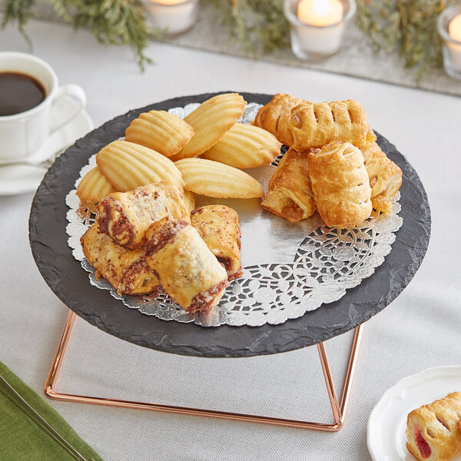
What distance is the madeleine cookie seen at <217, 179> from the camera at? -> The depth is 764 millimetres.
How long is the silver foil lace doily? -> Around 229 millimetres long.
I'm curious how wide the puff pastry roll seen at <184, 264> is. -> 40 millimetres wide.
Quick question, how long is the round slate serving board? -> around 271 millimetres
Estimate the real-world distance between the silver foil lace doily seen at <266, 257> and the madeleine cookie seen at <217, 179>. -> ~75 millimetres
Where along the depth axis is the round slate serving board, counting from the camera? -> Looks like 688 millimetres.
